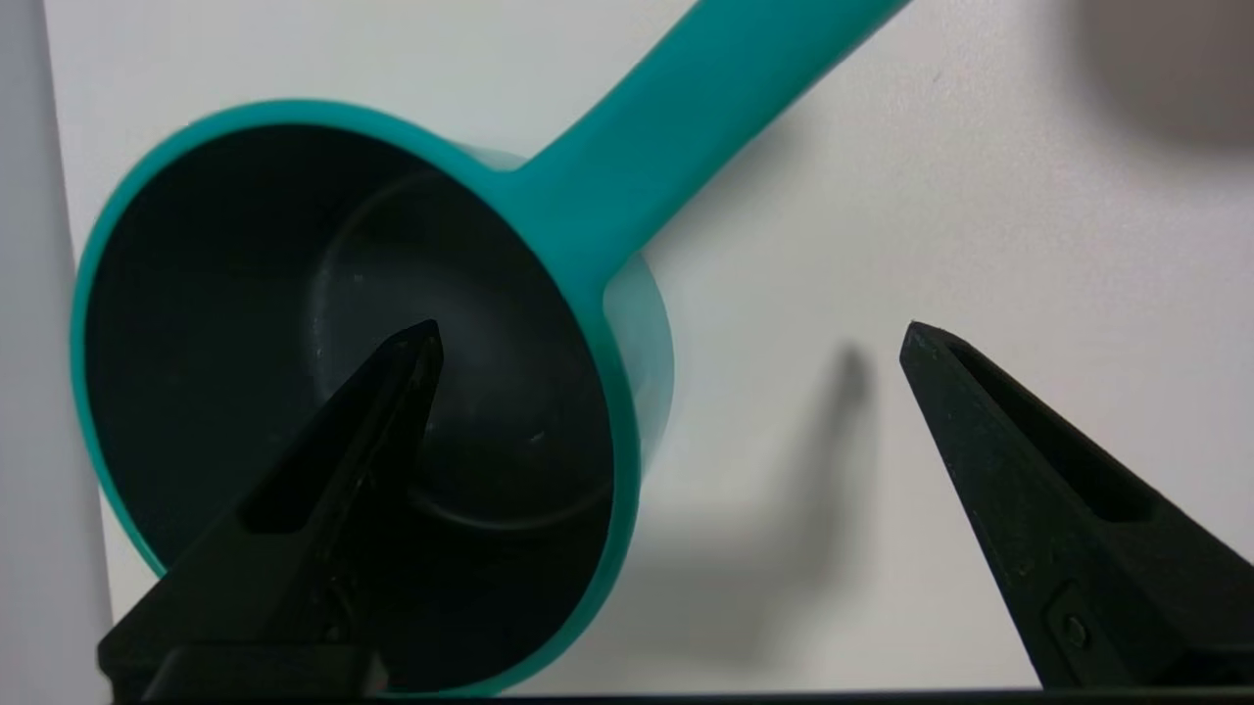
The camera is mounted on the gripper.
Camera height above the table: 156mm.
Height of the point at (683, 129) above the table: 73mm.
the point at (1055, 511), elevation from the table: 75mm.
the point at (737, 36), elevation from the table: 76mm.
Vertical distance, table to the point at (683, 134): 73mm.
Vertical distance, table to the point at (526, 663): 70mm.
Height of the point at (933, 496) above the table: 0mm.
